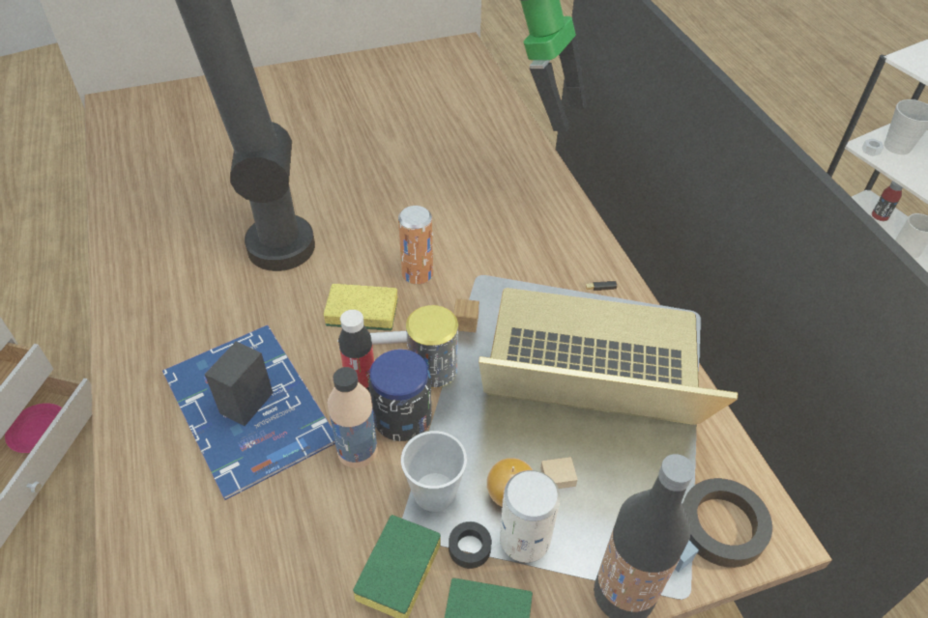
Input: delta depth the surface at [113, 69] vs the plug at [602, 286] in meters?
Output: 0.35 metres
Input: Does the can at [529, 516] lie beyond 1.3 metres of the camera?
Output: no
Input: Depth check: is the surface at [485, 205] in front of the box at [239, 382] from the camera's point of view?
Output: no
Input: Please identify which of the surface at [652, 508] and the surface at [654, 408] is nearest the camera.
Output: the surface at [652, 508]
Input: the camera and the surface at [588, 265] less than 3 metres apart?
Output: yes
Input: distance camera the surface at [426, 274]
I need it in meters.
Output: 1.29 metres
